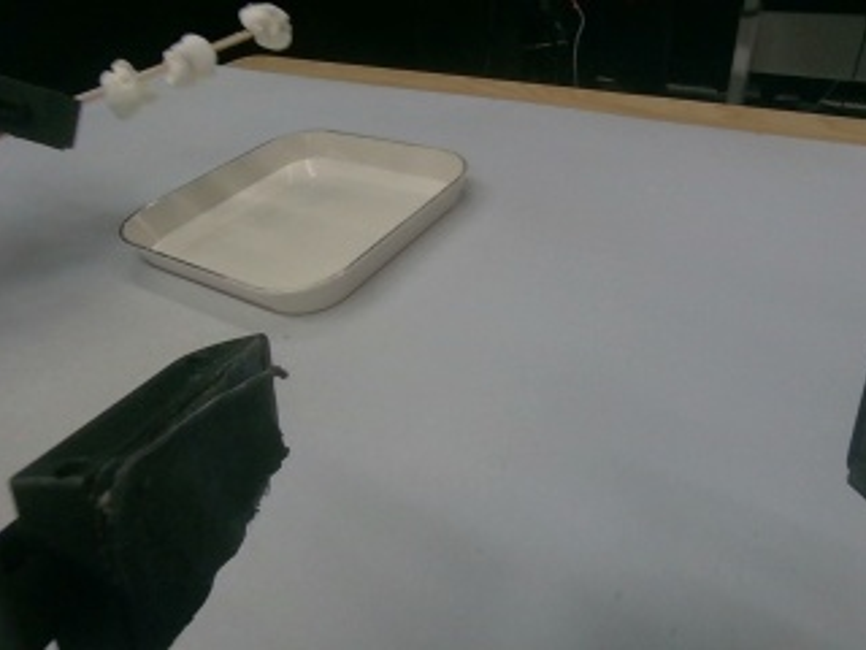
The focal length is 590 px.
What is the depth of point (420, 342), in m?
0.249
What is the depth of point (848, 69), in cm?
145.1
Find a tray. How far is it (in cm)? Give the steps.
Position in the image: (282, 228)
Edges: (193, 278), (440, 149)
Size in pixels = sqrt((440 - 193)^2 + (278 - 149)^2) = 279 px
True size ≈ 15.6 cm
Depth = focal length * true size / size in pixels = 590 * 15.6 / 279 = 33.0 cm
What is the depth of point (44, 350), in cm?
26.4
